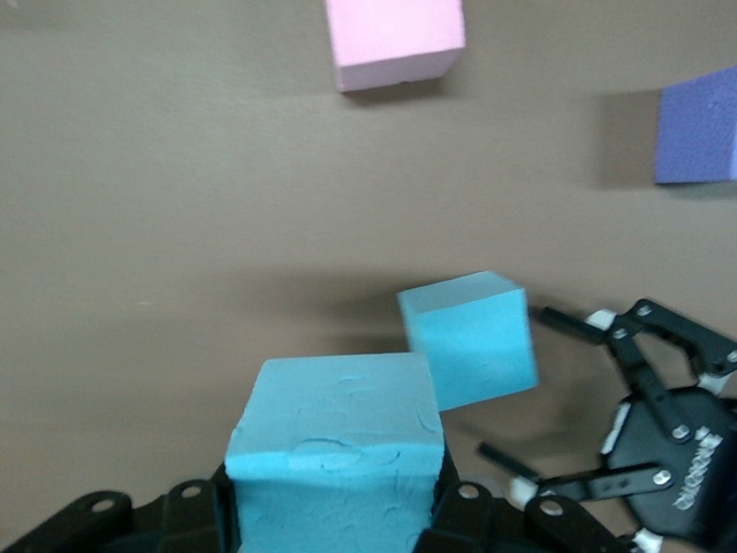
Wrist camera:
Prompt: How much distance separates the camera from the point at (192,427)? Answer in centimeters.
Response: About 30.6 cm.

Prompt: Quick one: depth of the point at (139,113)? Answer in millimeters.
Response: About 265 mm.

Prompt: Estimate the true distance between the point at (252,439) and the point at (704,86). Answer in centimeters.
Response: About 30.2 cm.

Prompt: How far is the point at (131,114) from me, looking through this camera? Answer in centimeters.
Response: About 26.4 cm.

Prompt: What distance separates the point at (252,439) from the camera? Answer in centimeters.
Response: About 12.8 cm.

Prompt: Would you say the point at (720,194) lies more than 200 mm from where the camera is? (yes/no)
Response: Yes.

